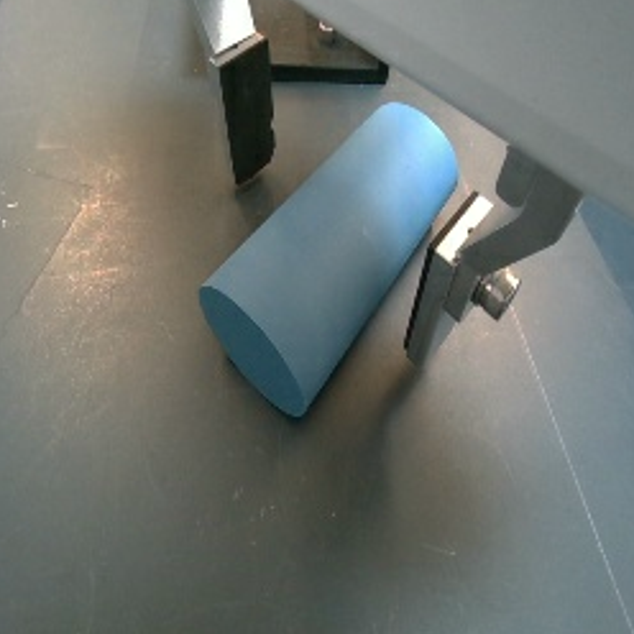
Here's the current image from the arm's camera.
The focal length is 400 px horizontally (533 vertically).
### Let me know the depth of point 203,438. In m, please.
Estimated at 0.119 m.

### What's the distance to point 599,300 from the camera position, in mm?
Its depth is about 162 mm.

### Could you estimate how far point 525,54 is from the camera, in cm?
Its depth is about 5.6 cm.

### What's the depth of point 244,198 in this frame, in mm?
I'd say 167 mm.

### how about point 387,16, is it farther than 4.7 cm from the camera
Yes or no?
yes

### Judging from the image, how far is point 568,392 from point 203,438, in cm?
About 12.5 cm apart.

